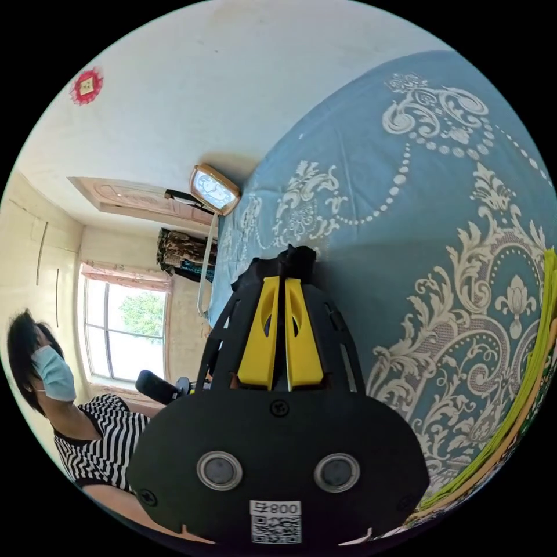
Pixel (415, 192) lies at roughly 20.1 cm from the camera.
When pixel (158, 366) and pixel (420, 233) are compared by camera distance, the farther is pixel (158, 366).
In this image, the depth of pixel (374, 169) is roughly 27.4 cm.
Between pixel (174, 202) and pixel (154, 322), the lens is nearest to pixel (174, 202).
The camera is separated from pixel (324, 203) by 40.7 cm.
